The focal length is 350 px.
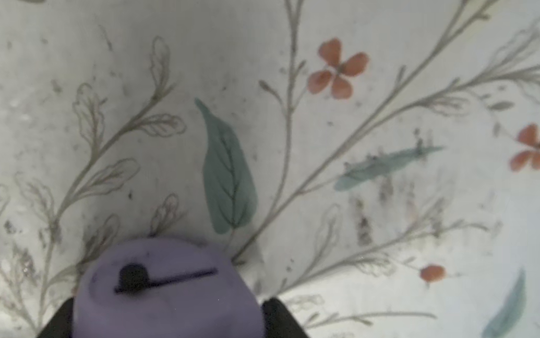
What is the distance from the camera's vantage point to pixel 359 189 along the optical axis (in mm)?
105

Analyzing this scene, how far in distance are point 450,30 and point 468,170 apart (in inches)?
1.48

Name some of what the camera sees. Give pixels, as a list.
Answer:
- lilac flashlight (158, 332)

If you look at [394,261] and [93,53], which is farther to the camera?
[394,261]

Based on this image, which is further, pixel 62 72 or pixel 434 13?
pixel 434 13

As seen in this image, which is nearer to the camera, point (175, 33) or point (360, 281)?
point (175, 33)

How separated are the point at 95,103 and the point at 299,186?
5.6cm

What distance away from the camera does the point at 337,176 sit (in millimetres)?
101

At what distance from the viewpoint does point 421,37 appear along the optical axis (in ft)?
0.302

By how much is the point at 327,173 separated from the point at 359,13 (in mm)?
37

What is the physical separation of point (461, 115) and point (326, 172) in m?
0.037

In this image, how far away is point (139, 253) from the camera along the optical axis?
0.083 m

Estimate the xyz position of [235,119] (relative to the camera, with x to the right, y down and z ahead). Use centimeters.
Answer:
(-0.9, -1.1, 8.5)

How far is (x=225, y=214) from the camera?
9.4 centimetres

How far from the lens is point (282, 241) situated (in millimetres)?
104

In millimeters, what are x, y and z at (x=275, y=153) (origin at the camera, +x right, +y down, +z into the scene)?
(0, -4, 92)

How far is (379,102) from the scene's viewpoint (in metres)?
0.096

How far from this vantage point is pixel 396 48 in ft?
0.299
